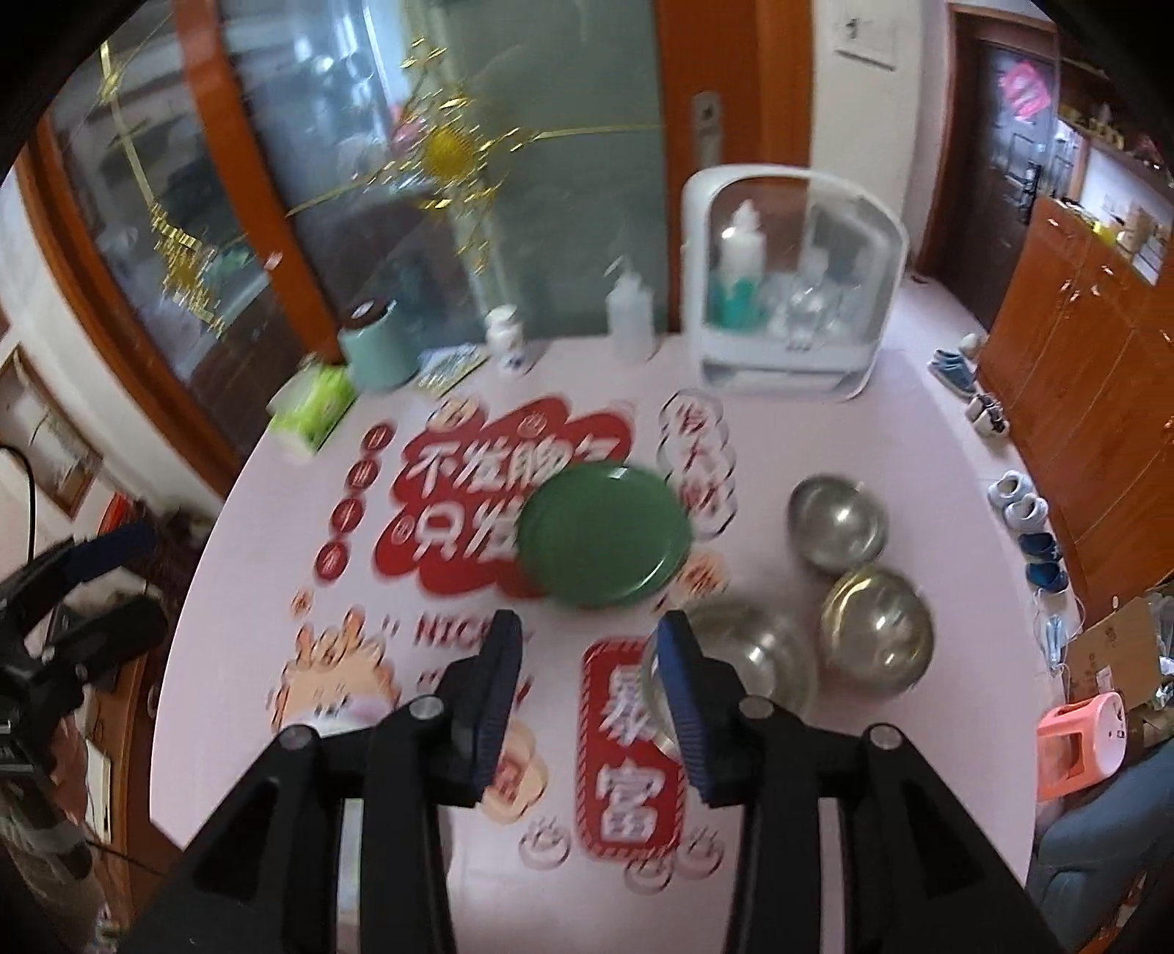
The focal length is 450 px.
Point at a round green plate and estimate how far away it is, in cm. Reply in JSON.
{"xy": [605, 534], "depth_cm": 47.4}
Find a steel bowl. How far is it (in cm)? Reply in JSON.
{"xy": [837, 525], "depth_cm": 41.0}
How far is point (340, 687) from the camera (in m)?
0.405
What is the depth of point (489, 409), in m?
0.614
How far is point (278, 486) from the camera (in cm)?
58.9
